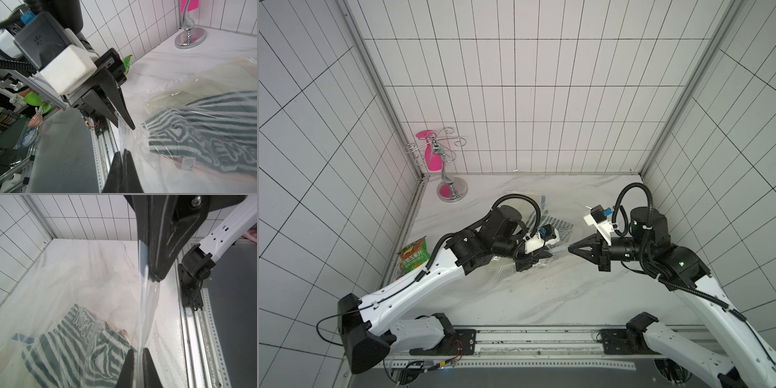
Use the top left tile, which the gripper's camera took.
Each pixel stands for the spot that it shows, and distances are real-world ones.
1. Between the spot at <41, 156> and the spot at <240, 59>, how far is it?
Approx. 41.2 inches
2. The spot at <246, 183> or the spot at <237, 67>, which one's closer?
The spot at <246, 183>
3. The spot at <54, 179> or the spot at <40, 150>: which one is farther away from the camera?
The spot at <40, 150>
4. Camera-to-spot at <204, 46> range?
Approx. 23.2 inches
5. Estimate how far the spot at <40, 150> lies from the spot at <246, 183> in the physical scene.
Approx. 34.2 inches
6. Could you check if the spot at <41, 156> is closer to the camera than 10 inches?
No
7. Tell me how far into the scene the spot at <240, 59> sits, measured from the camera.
Approx. 18.3 inches
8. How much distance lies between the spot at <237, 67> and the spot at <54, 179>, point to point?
Approx. 34.4 inches
